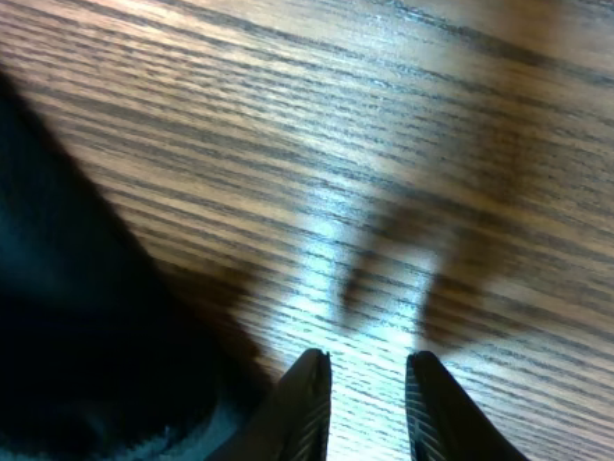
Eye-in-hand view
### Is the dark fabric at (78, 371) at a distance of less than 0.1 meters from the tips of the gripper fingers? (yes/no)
yes

